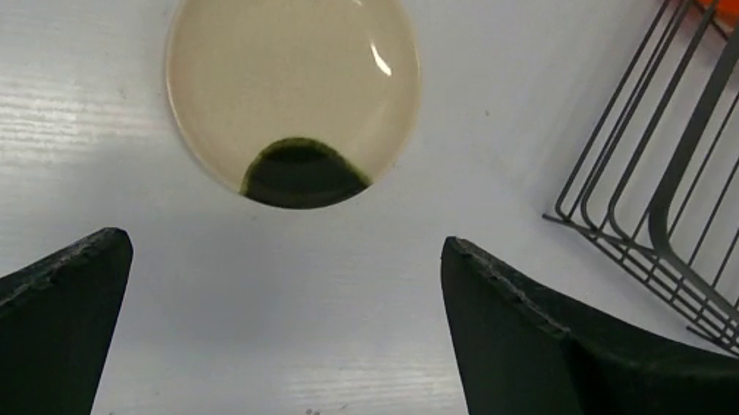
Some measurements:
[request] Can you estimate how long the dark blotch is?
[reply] close to 68 mm
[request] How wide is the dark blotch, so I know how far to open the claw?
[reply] 40 mm, roughly.
